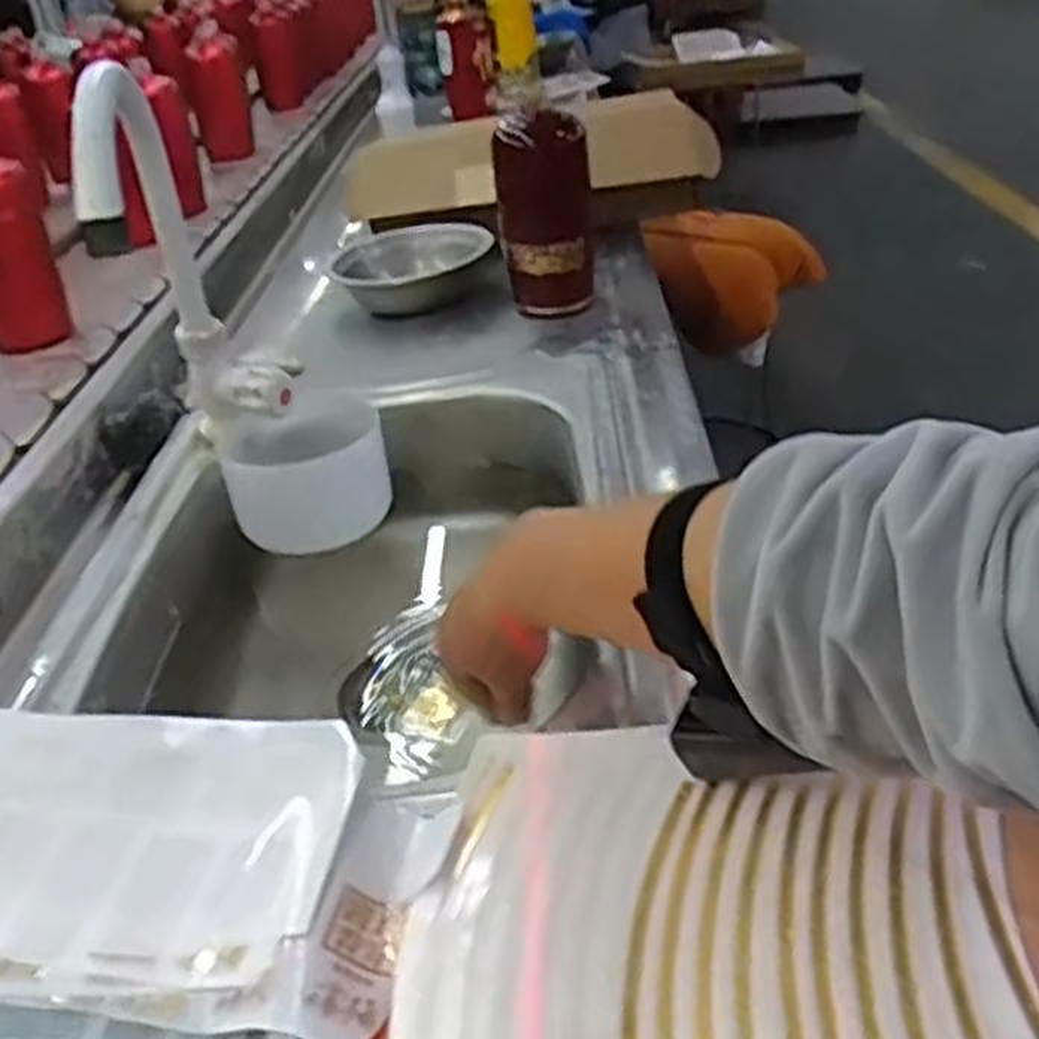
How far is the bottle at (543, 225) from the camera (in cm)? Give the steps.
Edges: (535, 107), (554, 317)
Actual span ≈ 19.1 cm
Apparent span = √((554 - 535)² + (317 - 107)²) = 211 px
Focal length ≈ 1030 px
Distance from the camera = focal length × actual span / apparent span = 1030 × 19.1 / 211 = 93.2 cm
